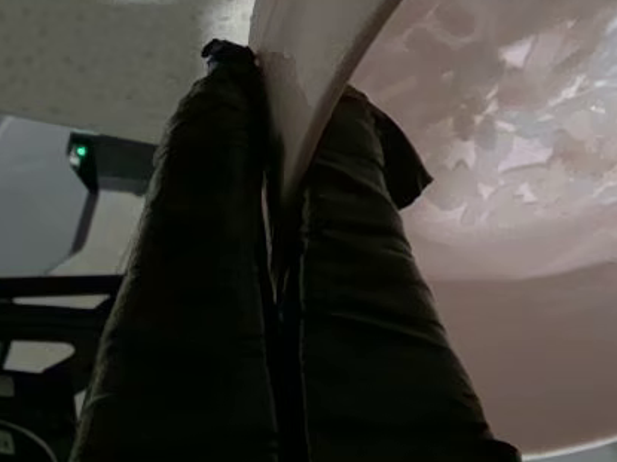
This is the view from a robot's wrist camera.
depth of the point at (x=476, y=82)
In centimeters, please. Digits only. 16.9
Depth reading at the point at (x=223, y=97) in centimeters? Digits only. 12.4
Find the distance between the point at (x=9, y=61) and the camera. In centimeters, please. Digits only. 31.1
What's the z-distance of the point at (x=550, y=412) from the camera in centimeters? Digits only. 18.2
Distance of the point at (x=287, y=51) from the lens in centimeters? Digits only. 12.5
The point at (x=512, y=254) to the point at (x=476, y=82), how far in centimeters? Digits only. 3.8
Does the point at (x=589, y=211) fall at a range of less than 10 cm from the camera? nope
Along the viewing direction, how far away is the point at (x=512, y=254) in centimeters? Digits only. 19.1
